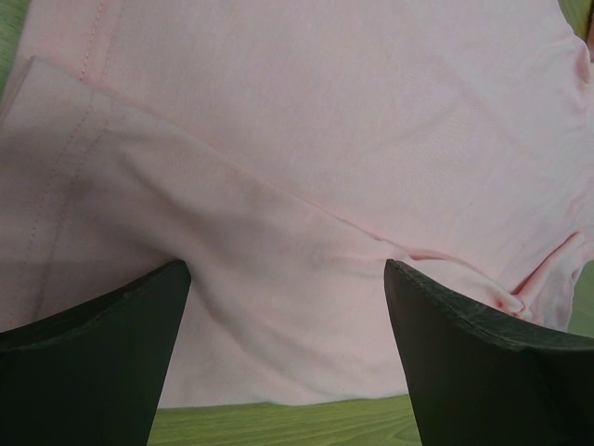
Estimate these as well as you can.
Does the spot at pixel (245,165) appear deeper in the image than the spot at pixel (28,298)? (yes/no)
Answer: yes
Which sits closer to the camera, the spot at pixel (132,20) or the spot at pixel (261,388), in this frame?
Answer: spot at pixel (132,20)
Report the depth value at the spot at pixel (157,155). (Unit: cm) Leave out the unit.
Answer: 13.8
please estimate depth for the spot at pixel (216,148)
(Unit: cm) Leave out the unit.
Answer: 15.2
